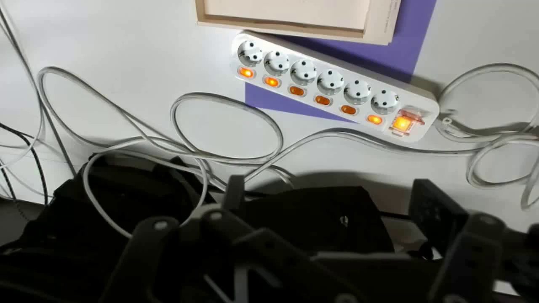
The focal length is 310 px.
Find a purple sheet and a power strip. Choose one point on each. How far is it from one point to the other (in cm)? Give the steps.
Purple sheet: pixel (390, 60), depth ≈ 45.2 cm
Power strip: pixel (393, 108), depth ≈ 45.9 cm
Gap in the image plane ≈ 7.0 cm
Depth gap = 45.9 - 45.2 = 0.7 cm
Total distance = √(gap in the image plane² + depth gap²) = √(7.0² + 0.7²) = 7.0 cm
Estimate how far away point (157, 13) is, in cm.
50.0
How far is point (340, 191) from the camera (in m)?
0.575
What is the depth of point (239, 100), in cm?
55.3
